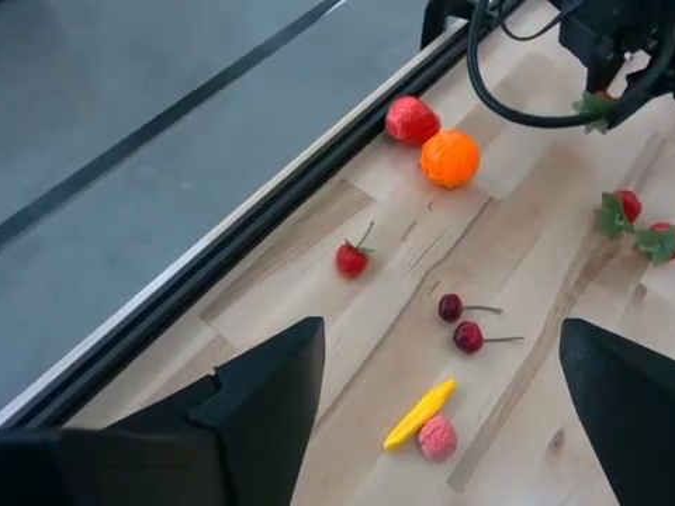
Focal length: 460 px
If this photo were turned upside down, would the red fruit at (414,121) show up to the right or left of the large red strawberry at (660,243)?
right
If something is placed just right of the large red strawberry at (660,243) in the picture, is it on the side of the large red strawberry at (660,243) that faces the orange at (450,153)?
no
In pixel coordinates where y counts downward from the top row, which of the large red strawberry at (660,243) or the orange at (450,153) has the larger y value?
the large red strawberry
